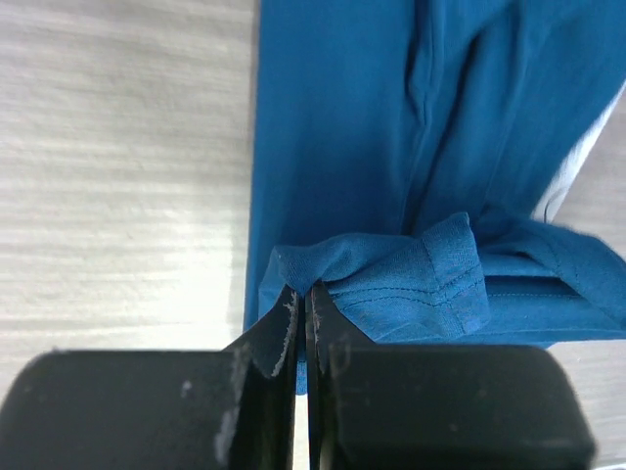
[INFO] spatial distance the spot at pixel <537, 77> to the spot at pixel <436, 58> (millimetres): 61
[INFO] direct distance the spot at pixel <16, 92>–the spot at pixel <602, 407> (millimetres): 537
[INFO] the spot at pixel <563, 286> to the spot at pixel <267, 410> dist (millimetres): 162
